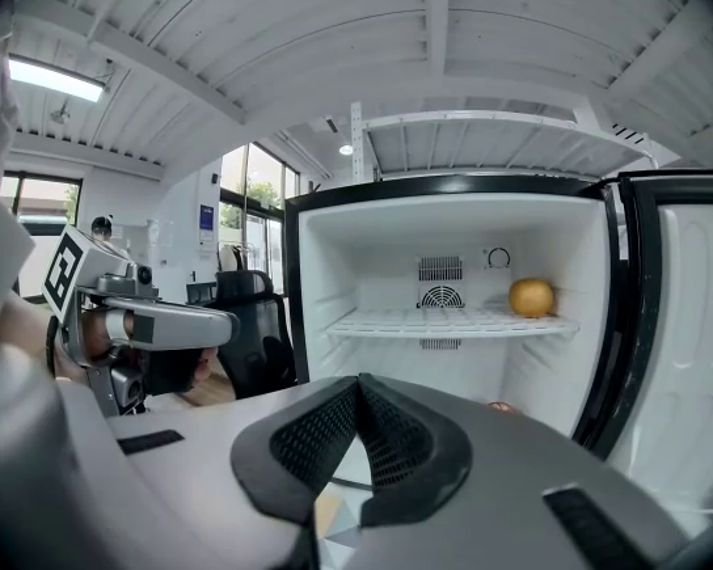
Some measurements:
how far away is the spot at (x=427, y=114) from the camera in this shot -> about 682 mm
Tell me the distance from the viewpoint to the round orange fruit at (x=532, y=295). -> about 222 mm
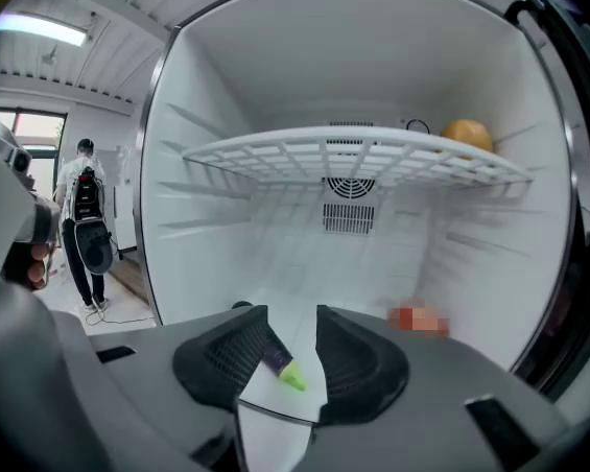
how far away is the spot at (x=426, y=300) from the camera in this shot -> about 221 mm
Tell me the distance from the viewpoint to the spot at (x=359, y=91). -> about 186 mm
